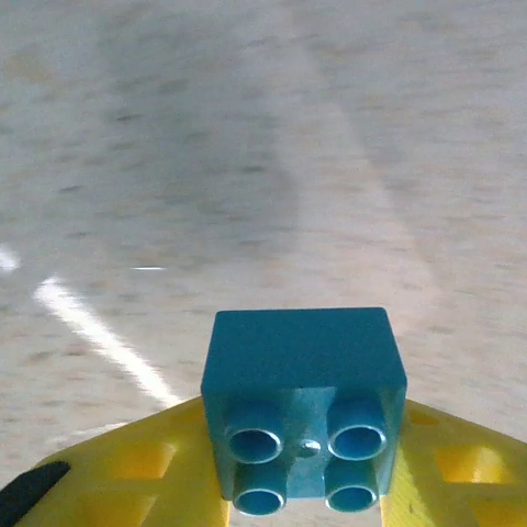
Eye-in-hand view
To pick up the small blue plastic brick at x=305, y=384, how wide is it across?
Options: 0.032 m | 0.050 m | 0.021 m | 0.014 m
0.032 m
If I'm looking through this camera, how far away is the small blue plastic brick at x=305, y=384?
Options: 0.007 m | 0.015 m | 0.031 m | 0.067 m
0.067 m
